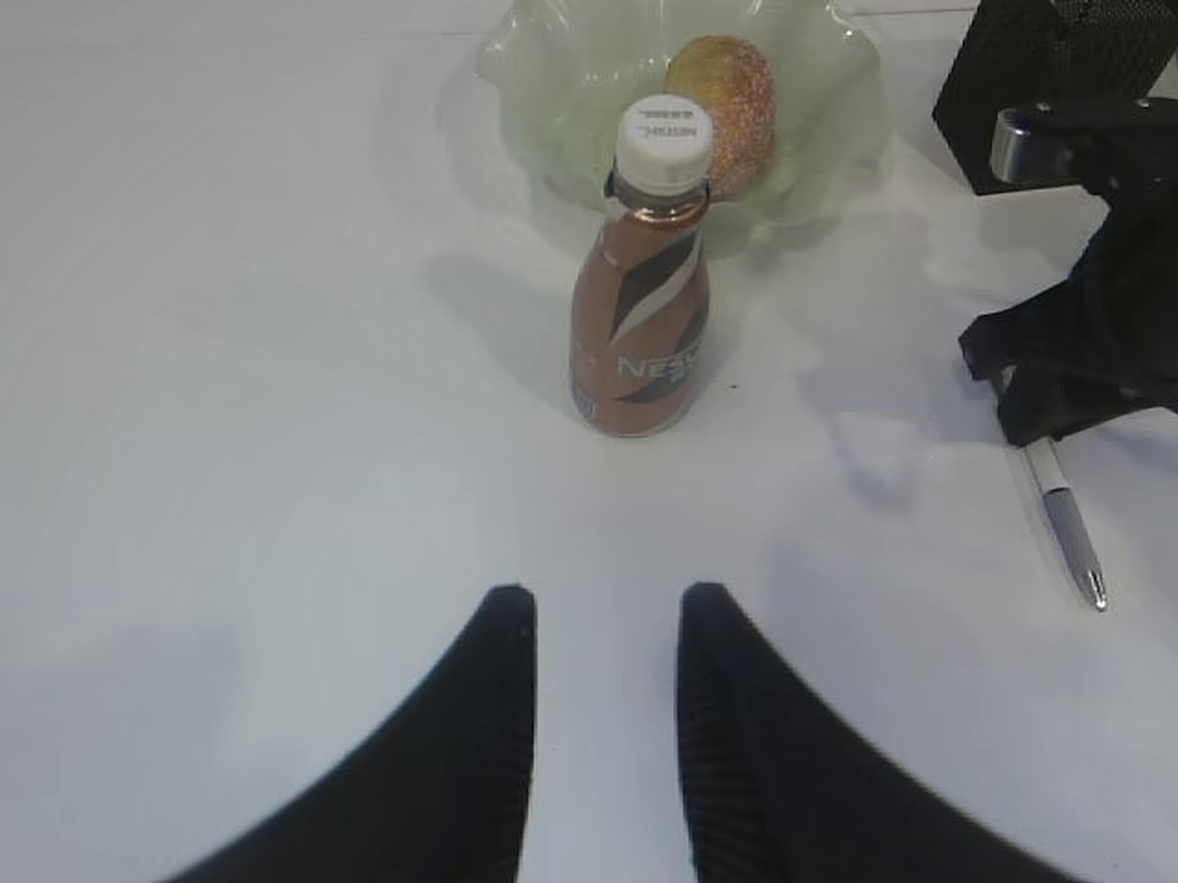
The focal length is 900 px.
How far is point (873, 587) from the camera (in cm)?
39.1
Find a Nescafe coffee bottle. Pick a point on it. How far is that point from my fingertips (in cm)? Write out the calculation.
Where the fingertips would meet: pixel (606, 650), depth ≈ 12.0 cm
Nescafe coffee bottle: pixel (639, 298), depth ≈ 34.5 cm
Forward = object depth - fingertip depth = 34.5 - 12.0 = 22.5 cm
Right of the fingertips ≈ 1.7 cm
Down from the fingertips ≈ -7.5 cm
Total distance = sqrt(forward^2 + right^2 + down^2) = sqrt(22.5^2 + 1.7^2 + (-7.5)^2) = 23.8 cm
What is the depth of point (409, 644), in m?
0.37
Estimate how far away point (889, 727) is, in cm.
36.0
